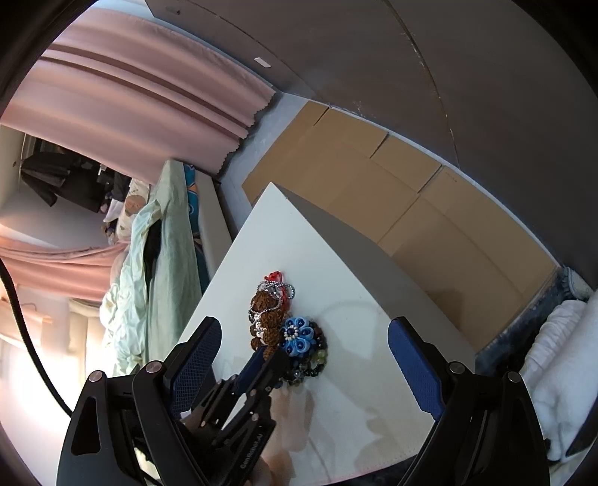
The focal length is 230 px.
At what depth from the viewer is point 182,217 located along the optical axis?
91.5 centimetres

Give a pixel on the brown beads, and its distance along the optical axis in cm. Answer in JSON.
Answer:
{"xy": [267, 318], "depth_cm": 21.6}

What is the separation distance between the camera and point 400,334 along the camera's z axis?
0.321 feet

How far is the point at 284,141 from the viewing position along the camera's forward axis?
1150 millimetres

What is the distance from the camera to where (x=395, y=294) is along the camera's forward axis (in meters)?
0.234

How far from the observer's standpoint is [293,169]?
1.030 metres

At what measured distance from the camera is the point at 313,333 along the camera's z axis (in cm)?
20.7

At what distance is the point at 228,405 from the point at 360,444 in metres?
0.133

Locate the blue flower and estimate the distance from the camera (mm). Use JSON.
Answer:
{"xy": [297, 335], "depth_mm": 204}

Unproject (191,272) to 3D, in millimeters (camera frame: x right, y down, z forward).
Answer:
(-371, 51, 713)

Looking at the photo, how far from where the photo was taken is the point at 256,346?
0.827 feet

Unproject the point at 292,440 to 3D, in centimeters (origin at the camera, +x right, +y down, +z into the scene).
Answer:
(-1.1, 20.5, 19.9)

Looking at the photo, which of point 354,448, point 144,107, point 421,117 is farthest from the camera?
point 144,107

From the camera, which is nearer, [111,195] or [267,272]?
[267,272]

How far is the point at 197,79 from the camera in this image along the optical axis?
100.1 cm

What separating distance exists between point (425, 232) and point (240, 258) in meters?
0.489

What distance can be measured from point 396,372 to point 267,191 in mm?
281

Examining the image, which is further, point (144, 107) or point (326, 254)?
point (144, 107)

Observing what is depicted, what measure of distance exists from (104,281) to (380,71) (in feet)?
8.313
